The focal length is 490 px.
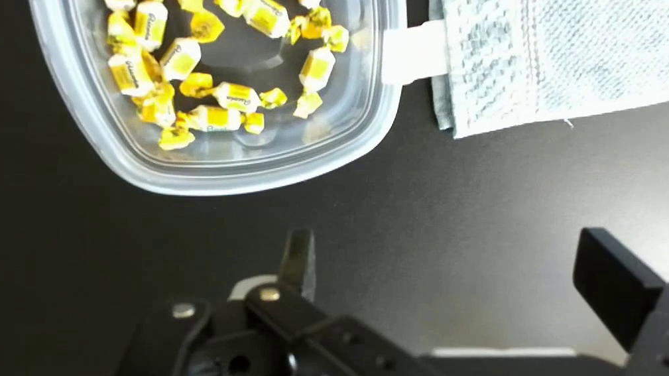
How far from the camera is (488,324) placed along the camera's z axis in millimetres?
416

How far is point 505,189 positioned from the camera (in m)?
0.371

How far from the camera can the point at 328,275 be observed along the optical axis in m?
0.360

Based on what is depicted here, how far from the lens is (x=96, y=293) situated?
0.323m

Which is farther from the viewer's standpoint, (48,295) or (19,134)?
(48,295)

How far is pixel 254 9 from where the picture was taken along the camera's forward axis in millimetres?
277

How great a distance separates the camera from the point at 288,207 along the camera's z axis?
334 millimetres

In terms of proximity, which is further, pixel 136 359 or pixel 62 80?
pixel 62 80

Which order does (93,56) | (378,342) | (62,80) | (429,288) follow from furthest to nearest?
(429,288) > (93,56) > (62,80) > (378,342)

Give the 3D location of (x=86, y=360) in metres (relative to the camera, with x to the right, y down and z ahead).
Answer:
(-0.169, 0.118, 0.337)

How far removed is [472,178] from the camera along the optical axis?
1.183 ft

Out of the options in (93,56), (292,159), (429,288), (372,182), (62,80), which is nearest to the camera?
(62,80)

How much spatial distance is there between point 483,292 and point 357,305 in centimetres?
11.0

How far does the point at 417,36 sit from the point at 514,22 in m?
0.069

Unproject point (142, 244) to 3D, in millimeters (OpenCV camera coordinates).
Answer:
(-123, 37, 319)

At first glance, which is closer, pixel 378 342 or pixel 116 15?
pixel 378 342

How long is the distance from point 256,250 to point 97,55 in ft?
0.503

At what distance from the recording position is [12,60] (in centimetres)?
27.0

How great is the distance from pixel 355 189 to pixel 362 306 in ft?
0.324

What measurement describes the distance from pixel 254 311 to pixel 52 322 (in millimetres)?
276

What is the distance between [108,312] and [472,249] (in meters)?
0.268

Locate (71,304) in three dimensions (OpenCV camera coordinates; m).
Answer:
(-0.170, 0.076, 0.322)

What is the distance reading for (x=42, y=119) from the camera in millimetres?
282
